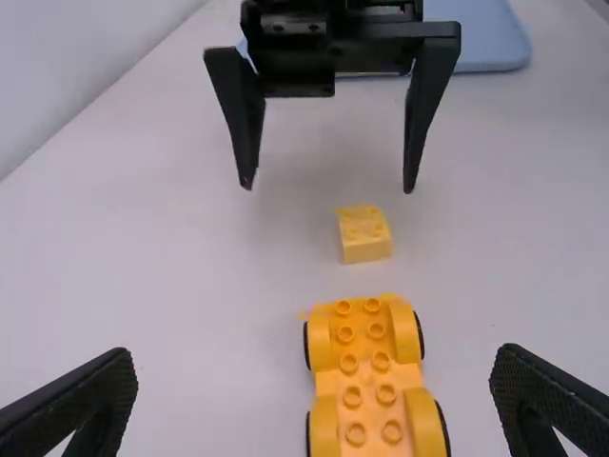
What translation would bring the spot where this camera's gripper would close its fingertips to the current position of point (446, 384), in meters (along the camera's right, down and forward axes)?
(0.069, 0.045, 0.098)

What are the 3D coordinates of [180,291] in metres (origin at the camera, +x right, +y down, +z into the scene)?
(-0.091, 0.041, 0.256)

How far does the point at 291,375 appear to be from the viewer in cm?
20.6

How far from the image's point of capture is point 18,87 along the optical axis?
425 millimetres

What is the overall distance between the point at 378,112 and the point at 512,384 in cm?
33.9

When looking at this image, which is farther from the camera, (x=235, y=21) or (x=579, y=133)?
(x=235, y=21)

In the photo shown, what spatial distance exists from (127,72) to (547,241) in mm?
590

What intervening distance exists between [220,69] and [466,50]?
35.3 cm

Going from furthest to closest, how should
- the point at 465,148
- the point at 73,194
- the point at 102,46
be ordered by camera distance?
the point at 102,46
the point at 73,194
the point at 465,148

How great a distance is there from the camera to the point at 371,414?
0.17 metres

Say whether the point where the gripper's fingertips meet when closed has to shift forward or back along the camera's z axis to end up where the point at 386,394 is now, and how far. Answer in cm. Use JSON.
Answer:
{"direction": "forward", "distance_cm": 7.5}

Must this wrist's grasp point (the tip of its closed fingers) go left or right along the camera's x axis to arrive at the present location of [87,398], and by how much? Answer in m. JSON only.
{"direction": "left", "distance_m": 0.047}

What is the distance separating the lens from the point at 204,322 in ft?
0.78

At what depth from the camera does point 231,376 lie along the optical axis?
0.21m

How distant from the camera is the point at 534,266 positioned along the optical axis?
0.768 ft

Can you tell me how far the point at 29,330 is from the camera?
9.83 inches

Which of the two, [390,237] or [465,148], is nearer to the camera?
[390,237]

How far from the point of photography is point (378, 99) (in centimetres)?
40.1

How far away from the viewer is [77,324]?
0.25 metres

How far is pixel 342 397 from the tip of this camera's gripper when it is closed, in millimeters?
89

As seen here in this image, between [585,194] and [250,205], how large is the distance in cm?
25.5

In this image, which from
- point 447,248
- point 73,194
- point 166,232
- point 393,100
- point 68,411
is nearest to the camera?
point 68,411

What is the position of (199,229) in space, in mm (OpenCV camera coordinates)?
(-90, -2, 296)

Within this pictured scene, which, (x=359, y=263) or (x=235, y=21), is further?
(x=235, y=21)

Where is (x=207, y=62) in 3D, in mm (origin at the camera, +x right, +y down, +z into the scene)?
(-57, -92, 200)

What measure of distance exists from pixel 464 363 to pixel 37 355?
261 millimetres
